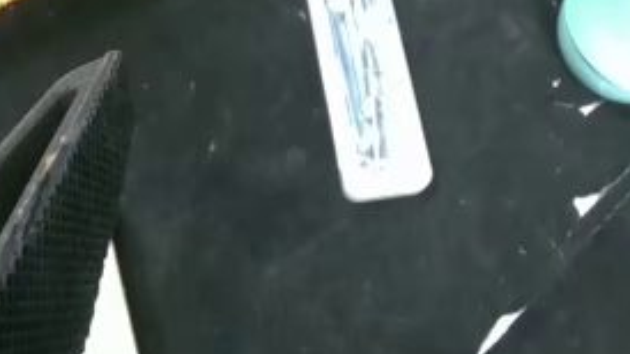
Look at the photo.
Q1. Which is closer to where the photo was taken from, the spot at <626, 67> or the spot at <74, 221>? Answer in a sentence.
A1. The nearer to the camera, of the spot at <626, 67> and the spot at <74, 221>, is the spot at <74, 221>.

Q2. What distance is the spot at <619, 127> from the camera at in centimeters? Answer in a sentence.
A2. In this image, the depth of the spot at <619, 127> is roughly 33.3 centimetres.

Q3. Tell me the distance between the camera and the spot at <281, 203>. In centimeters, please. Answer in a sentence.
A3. In this image, the depth of the spot at <281, 203> is roughly 30.0 centimetres.

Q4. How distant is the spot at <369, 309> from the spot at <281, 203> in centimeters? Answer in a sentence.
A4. A string stretched from the spot at <281, 203> to the spot at <369, 309> would measure 5.3 centimetres.

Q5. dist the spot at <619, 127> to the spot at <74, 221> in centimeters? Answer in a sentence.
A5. The distance separating the spot at <619, 127> and the spot at <74, 221> is roughly 29.3 centimetres.

